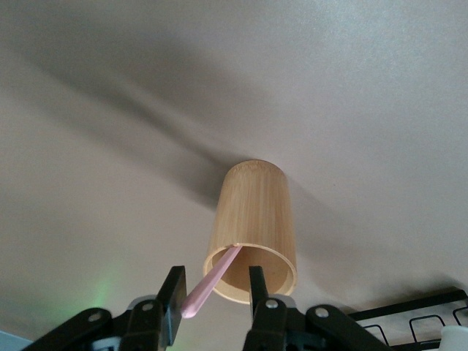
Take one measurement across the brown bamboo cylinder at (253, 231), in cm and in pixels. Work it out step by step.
True size: about 7.1 cm
Opposite edges: (213, 231), (293, 231)
Size in the image = 293 - 213 = 80 px
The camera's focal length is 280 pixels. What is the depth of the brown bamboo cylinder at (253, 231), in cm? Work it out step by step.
Distance from the camera = focal length * true size / size in the image = 280 * 7.1 / 80 = 24.9 cm
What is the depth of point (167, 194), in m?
0.356
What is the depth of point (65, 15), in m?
0.250
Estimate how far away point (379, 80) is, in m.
0.254
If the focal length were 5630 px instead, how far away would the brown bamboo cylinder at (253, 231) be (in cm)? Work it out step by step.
Distance from the camera = focal length * true size / size in the image = 5630 * 7.1 / 80 = 499.7 cm
